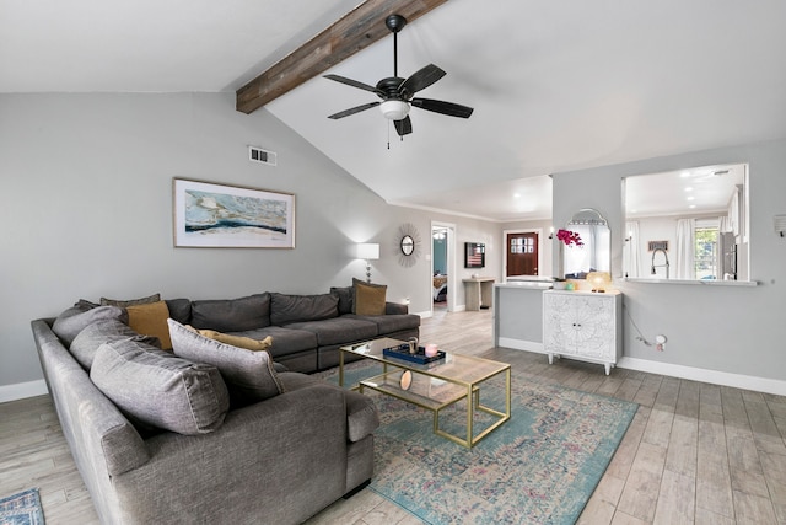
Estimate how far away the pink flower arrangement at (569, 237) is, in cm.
442.2
